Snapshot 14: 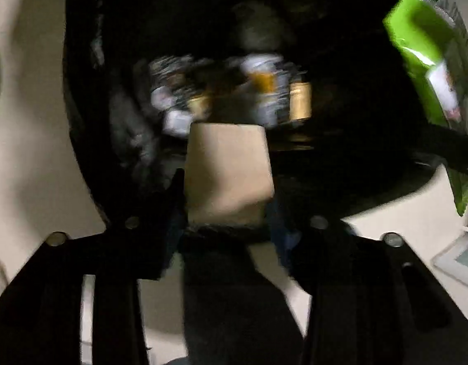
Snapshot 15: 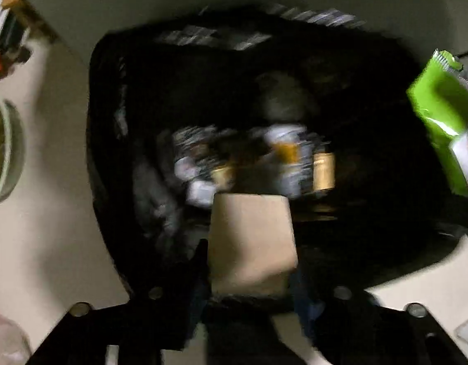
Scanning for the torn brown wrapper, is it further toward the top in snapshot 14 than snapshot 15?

Yes

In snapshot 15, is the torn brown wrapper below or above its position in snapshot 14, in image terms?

Below

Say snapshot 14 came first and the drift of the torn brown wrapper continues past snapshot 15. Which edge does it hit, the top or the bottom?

The bottom

